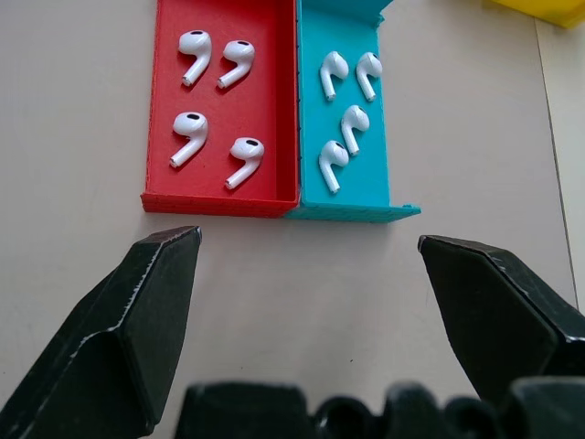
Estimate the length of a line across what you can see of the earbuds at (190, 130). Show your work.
True span ≈ 2.5 cm
Endpoints: (187, 159), (192, 112)
Span in pixels = √((192 − 187)² + (159 − 112)²) = 47 px
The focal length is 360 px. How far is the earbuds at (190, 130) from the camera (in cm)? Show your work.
Distance from the camera = focal length × true span ÷ span in pixels = 360 × 2.5 ÷ 47 = 19.1 cm
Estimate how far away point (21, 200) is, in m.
0.163
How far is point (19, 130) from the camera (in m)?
0.169
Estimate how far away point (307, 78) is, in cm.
22.9
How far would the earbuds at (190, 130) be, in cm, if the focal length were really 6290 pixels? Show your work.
Distance from the camera = focal length × true span ÷ span in pixels = 6290 × 2.5 ÷ 47 = 334.6 cm
